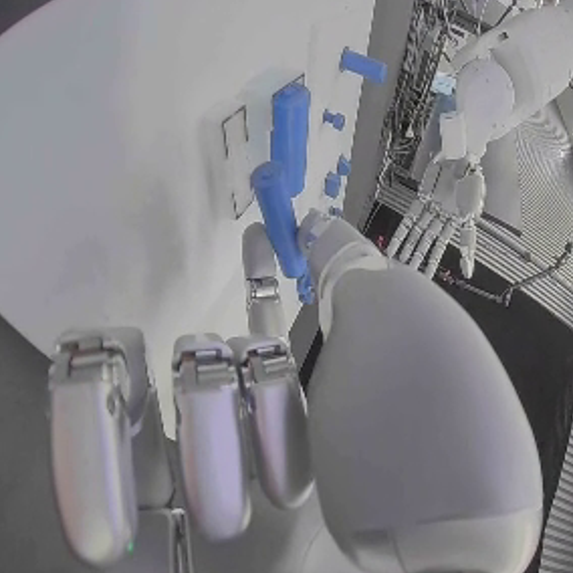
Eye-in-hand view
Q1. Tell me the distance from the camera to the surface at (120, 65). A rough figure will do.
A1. ~8 centimeters

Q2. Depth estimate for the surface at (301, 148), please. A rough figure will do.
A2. ~17 centimeters

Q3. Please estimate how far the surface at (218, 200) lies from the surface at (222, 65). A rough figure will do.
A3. ~7 centimeters

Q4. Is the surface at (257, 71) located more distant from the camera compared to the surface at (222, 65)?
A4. Yes

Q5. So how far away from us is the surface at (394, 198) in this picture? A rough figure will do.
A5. ~108 centimeters

